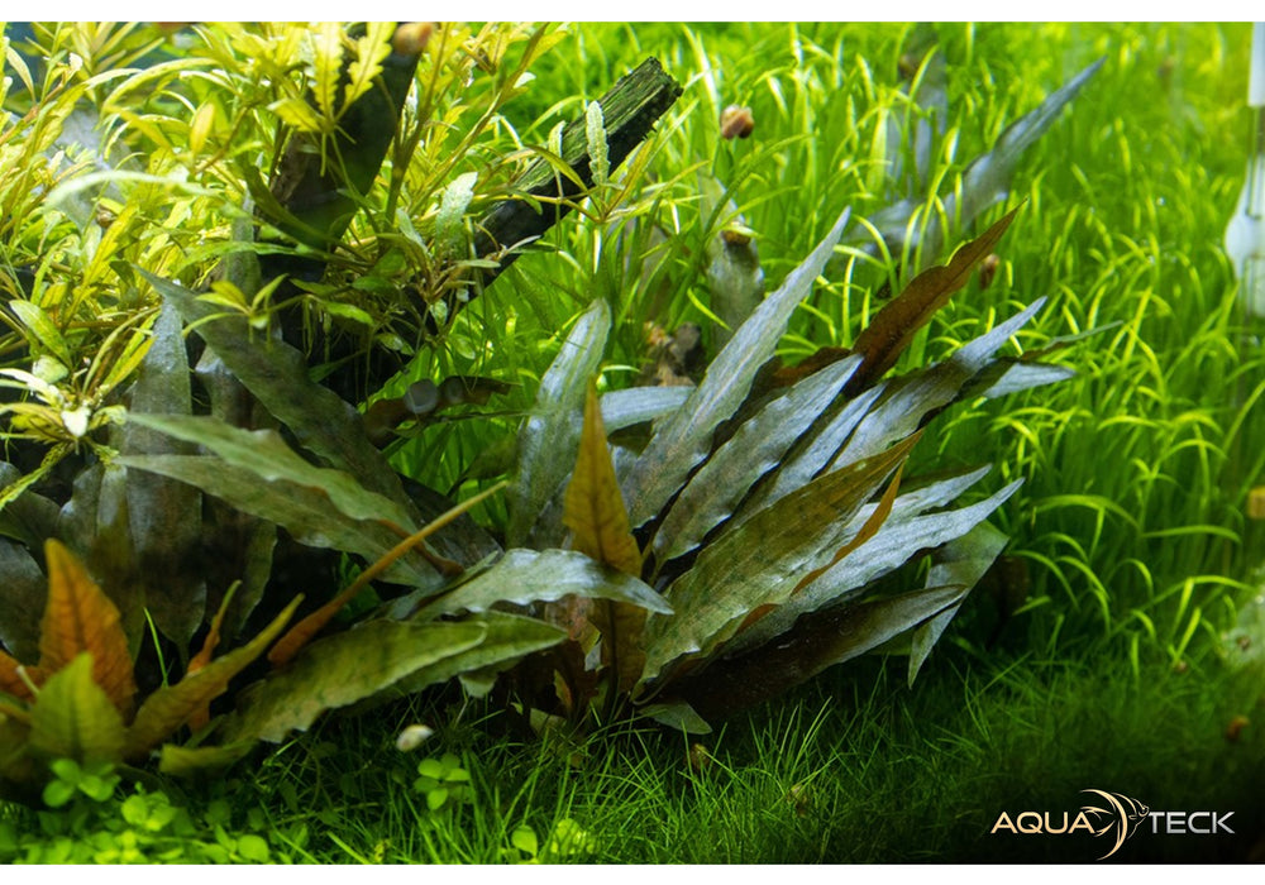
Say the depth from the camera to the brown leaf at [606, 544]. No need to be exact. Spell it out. forty-five centimetres
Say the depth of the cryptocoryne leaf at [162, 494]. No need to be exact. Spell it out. forty-seven centimetres
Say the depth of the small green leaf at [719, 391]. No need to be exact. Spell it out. fifty-one centimetres
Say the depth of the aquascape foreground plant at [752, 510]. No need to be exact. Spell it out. fifty-one centimetres
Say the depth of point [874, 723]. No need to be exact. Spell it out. fifty centimetres
